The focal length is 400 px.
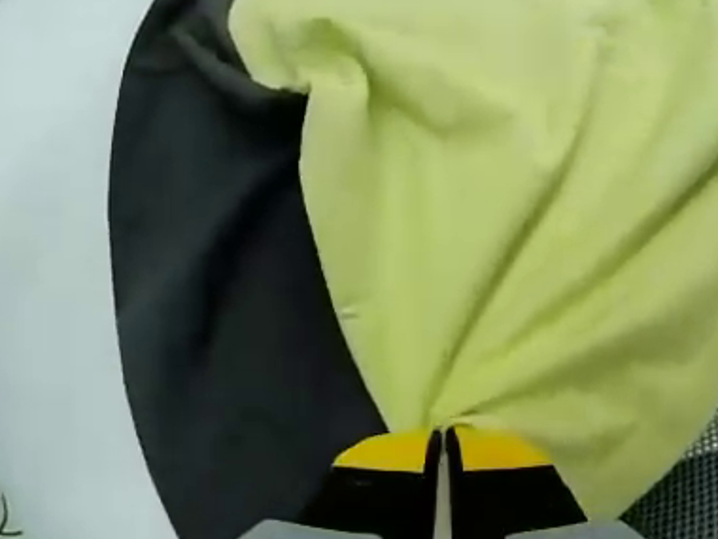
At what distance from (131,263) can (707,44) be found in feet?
1.030

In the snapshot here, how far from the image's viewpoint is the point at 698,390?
10.5cm

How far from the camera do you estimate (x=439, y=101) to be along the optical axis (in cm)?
14.4

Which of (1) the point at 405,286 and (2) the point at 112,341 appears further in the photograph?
(2) the point at 112,341

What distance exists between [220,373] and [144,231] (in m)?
0.076

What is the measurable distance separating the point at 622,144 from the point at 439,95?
0.078 m

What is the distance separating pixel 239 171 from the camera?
0.530ft

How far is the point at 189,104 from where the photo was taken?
0.175 m

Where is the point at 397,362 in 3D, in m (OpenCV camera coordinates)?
(0.012, 0.031, 0.130)

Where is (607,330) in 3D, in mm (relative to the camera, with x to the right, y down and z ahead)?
(83, 22, 116)

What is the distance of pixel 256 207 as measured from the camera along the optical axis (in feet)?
0.515

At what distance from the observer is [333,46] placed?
0.534 feet

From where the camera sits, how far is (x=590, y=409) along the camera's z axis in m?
0.115

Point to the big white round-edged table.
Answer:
(29, 271)

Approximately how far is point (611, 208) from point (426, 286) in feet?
0.248

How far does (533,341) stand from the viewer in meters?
0.125

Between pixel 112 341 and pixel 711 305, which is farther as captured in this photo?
pixel 112 341
